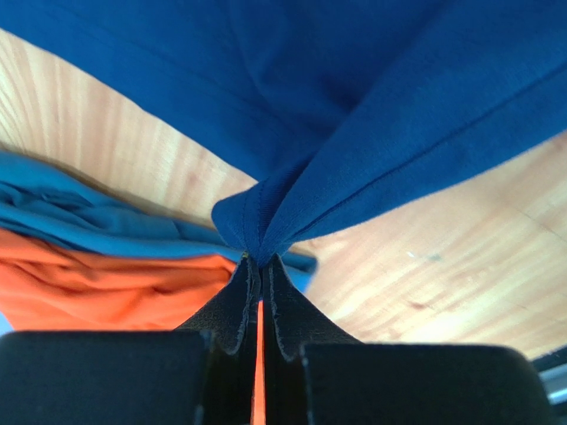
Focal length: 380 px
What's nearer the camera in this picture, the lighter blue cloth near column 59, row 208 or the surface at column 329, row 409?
The surface at column 329, row 409.

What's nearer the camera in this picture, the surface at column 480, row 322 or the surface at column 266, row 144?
The surface at column 266, row 144.

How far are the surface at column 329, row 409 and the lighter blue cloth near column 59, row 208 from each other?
About 245 mm.

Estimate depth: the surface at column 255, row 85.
About 177 mm.

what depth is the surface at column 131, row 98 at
About 195 mm.

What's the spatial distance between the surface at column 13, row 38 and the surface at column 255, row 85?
About 128 mm.

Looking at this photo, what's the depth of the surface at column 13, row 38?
About 187 mm.

